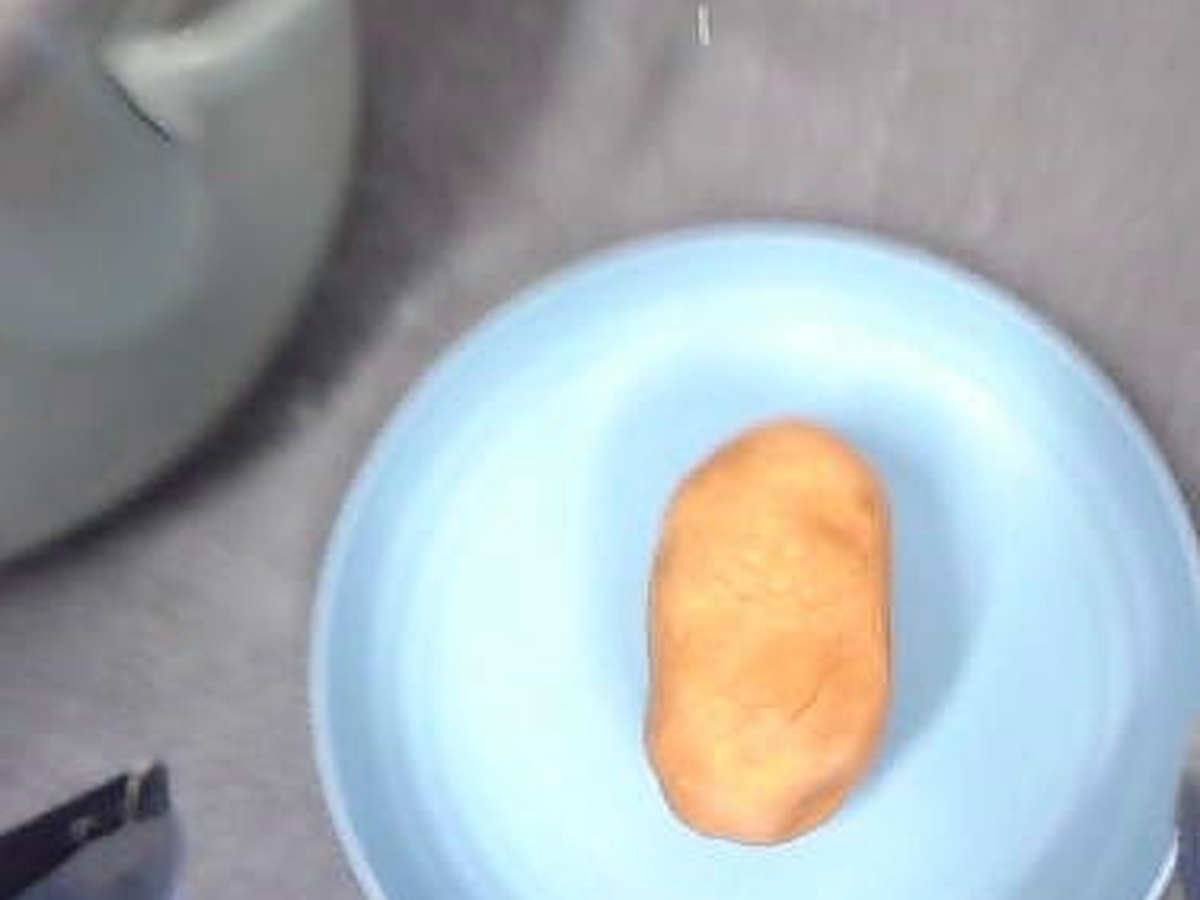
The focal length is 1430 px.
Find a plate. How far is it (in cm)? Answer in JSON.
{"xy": [473, 719], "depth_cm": 33.9}
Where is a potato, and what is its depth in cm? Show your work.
Pixel: (767, 623)
Edge pixels: (765, 844), (776, 420)
Apparent span = sqrt((776 - 765)^2 + (844 - 420)^2) = 424 px
Actual span: about 8.9 cm
Depth = focal length * actual span / apparent span = 1430 * 8.9 / 424 = 30.0 cm
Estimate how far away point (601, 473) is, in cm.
35.1
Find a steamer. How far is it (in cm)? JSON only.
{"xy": [126, 244], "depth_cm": 28.4}
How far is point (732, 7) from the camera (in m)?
0.391
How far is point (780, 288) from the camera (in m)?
0.349
